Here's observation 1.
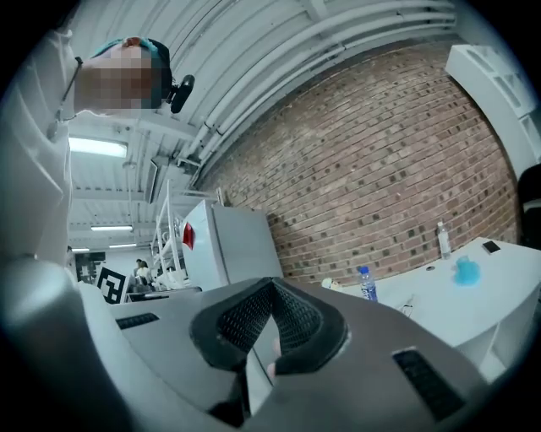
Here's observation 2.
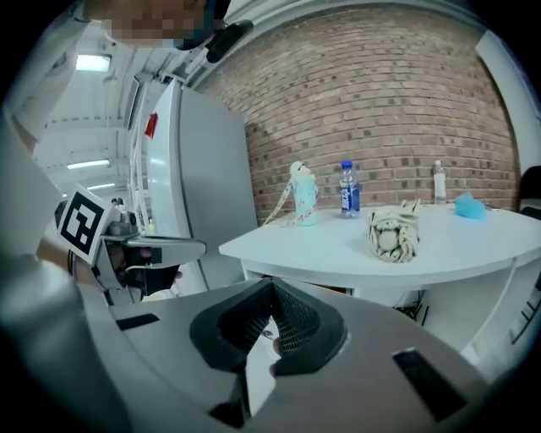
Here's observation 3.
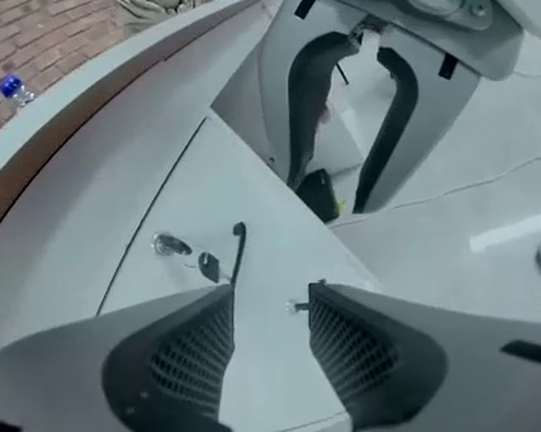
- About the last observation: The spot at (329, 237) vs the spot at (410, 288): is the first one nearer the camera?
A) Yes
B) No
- A
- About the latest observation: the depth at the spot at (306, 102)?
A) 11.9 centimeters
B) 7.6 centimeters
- A
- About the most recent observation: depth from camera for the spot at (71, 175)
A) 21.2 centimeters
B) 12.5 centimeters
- B
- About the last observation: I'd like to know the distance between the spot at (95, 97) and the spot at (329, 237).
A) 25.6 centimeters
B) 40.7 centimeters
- B
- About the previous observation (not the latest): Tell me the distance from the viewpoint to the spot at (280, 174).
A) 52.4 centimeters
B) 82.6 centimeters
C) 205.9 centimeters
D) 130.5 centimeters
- B
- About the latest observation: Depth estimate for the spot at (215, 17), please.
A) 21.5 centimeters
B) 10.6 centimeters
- A
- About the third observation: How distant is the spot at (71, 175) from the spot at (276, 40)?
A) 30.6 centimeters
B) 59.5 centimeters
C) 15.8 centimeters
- C
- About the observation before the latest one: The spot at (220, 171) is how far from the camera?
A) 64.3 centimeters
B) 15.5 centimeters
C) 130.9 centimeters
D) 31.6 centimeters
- A
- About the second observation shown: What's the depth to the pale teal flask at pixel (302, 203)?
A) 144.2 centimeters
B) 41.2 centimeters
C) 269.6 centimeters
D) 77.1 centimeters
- B
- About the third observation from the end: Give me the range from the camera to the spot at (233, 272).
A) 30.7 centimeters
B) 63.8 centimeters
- B
